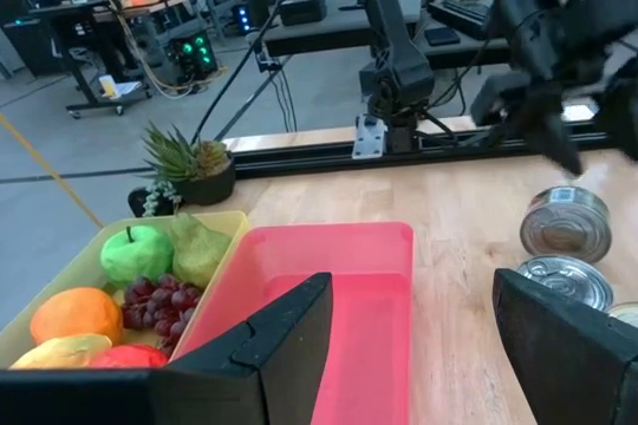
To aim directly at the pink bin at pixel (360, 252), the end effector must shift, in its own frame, down.
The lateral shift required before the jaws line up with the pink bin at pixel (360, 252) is 0.028 metres left.
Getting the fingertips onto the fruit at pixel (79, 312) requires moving 0.287 metres left, 0.149 metres down and 0.204 metres forward.
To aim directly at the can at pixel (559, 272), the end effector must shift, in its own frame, down.
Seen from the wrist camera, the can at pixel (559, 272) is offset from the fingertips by 0.165 metres right.
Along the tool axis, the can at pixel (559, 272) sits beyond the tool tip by 0.228 metres.
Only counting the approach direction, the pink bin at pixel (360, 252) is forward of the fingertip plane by 0.302 metres.
